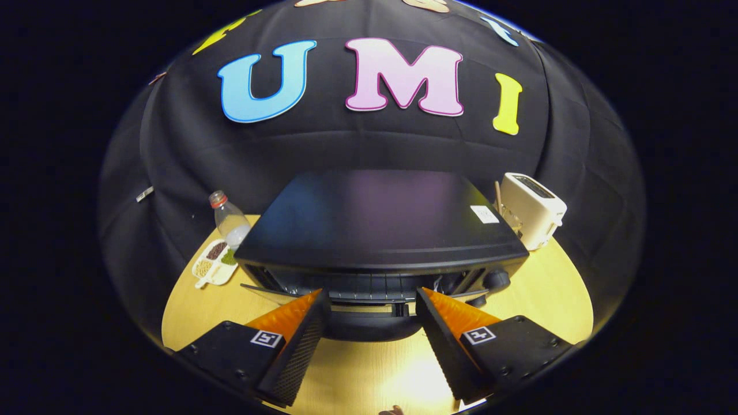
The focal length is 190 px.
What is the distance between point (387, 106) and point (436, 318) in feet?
1.88

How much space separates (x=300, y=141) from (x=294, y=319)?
570mm

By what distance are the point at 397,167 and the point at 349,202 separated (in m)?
0.40

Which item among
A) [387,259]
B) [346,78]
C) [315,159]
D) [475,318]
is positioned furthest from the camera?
[315,159]

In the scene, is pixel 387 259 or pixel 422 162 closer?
pixel 387 259

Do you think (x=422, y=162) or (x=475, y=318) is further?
(x=422, y=162)

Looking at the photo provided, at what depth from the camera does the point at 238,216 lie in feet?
0.86

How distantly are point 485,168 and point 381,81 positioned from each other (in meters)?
0.52

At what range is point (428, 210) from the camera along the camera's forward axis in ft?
0.77

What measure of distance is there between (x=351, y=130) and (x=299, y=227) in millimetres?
435

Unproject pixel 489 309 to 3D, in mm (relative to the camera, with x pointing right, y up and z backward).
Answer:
(226, -224, -259)

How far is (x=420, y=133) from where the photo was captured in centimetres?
53.2

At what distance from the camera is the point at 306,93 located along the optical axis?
41.5 centimetres

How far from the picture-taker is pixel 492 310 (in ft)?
0.83

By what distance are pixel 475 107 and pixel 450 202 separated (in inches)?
19.91

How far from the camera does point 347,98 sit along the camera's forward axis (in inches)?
17.37

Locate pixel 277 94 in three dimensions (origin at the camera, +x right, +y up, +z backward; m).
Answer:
(-0.297, 0.404, -0.395)

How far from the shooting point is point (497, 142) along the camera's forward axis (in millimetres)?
550

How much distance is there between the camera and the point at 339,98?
44.2cm

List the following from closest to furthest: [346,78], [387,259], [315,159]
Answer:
[387,259], [346,78], [315,159]

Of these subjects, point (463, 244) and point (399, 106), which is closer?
point (463, 244)

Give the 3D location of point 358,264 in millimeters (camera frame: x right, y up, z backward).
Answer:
(-14, -54, -156)

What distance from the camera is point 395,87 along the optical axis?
42.5 cm
